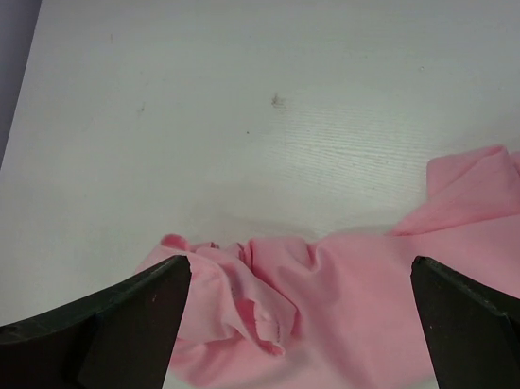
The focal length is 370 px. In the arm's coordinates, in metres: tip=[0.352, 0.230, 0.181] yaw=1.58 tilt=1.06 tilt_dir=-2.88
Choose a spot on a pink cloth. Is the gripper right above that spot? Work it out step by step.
Pink cloth: at (289, 317)
Where the gripper would land: (384, 266)
Gap right in the image ≈ -0.069 m
Gap up in the image ≈ -0.038 m
Image right, in the arm's axes = (cos(yaw), sin(yaw)) = (cos(1.58), sin(1.58)) = (-0.009, 1.000)
Image up, in the arm's axes = (-sin(yaw), cos(yaw)) = (-1.000, -0.009)
Move = gap right × image right + gap up × image up = -0.069 × (-0.009, 1.000) + (-0.038) × (-1.000, -0.009) = (0.039, -0.069) m
Goal = tip + move = (0.352, 0.230) + (0.039, -0.069) = (0.391, 0.161) m
Length of the move = √(0.039² + (-0.069)²) = 0.079 m
Lined up (within 0.02 m)? 0.079 ≥ 0.02, so no
